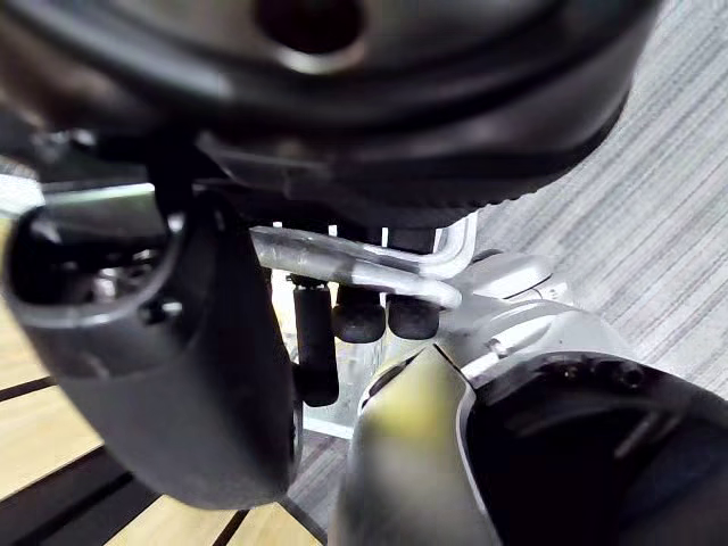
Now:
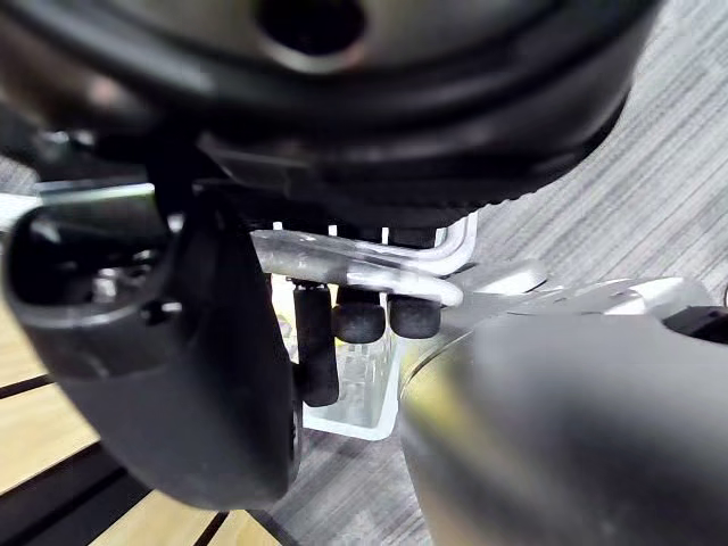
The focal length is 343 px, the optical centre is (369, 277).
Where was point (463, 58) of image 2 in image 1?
on the gripper
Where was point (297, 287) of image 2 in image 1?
on the gripper
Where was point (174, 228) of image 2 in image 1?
on the gripper
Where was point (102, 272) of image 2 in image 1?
on the gripper
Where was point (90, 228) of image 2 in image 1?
on the gripper
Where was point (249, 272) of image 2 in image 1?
on the gripper
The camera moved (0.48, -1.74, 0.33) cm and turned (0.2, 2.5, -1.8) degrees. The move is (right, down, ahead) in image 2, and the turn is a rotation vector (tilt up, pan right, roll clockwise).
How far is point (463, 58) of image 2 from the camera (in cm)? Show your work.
Same point in image 1: it moves with the camera, so can't triangulate
Depth ≈ 4.6 cm
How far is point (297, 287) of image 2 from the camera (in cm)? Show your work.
Same point in image 1: it moves with the camera, so can't triangulate
Depth ≈ 11.0 cm
